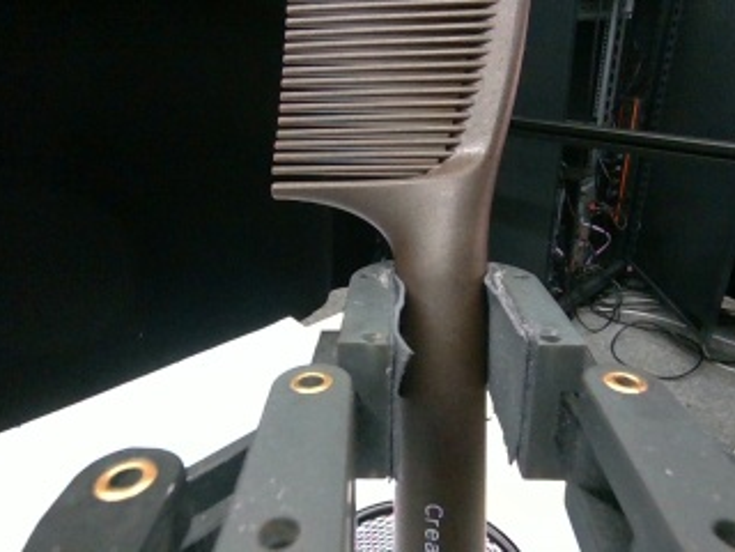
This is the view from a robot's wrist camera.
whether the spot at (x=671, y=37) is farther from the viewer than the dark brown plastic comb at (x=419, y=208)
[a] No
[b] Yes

[b]

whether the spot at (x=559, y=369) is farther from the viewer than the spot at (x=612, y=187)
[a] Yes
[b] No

[b]

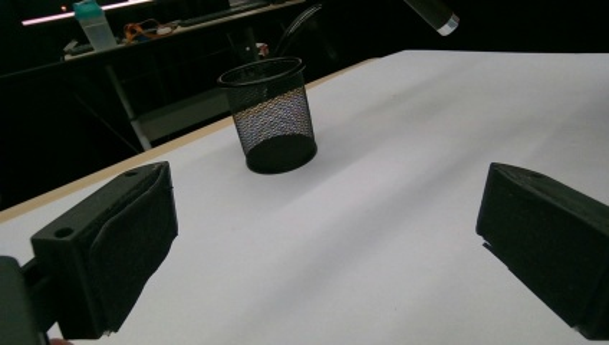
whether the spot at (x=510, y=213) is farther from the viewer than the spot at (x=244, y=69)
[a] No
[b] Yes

[a]

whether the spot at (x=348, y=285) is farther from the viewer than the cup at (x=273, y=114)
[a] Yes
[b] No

[b]

